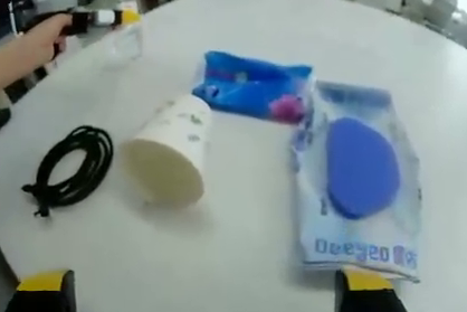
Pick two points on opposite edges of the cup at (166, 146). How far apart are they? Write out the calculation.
Physical size ≈ 8.2 cm
Edges: (160, 203), (171, 102)
Size in the image = sqrt((171 - 160)^2 + (203 - 102)^2) = 102 px
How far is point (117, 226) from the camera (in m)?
0.190
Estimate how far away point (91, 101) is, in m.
0.340
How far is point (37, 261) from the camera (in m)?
0.176
